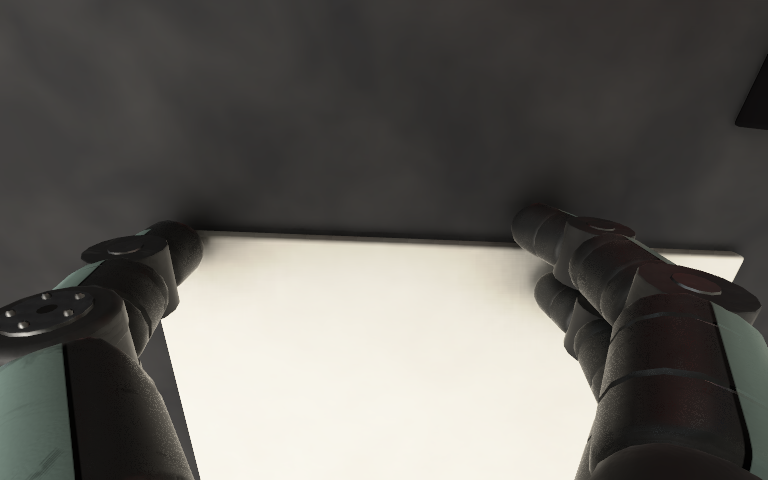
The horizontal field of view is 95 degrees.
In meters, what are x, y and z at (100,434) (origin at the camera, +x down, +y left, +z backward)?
(0.030, 0.044, -0.054)

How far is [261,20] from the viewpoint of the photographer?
0.13m

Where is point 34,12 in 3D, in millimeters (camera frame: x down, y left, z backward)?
(-82, 126, -126)

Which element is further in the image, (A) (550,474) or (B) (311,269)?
(A) (550,474)

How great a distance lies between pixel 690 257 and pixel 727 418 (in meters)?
0.15

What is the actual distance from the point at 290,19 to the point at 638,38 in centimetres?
13.2

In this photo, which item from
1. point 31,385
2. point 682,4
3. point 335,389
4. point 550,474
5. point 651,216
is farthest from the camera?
point 550,474

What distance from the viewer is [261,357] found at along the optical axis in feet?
0.60

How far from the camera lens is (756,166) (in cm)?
15.5

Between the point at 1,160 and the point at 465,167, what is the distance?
7.72 inches

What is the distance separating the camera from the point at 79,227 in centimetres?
16.0

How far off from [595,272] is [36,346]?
0.451ft

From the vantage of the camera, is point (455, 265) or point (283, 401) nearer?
point (455, 265)

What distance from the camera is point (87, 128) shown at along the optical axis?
143 mm

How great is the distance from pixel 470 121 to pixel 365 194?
0.177 ft

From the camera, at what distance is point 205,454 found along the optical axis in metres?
0.21

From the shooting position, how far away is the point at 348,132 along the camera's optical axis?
146 mm

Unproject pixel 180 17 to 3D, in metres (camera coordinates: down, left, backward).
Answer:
(-0.081, 0.074, -0.128)

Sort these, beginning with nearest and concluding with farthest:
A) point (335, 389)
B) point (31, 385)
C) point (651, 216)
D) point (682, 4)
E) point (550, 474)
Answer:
point (31, 385) → point (682, 4) → point (651, 216) → point (335, 389) → point (550, 474)

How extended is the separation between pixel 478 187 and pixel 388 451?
0.553 feet

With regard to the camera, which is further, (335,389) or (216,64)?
(335,389)

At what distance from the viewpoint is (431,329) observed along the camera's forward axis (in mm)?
178

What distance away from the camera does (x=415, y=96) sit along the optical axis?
14.1cm
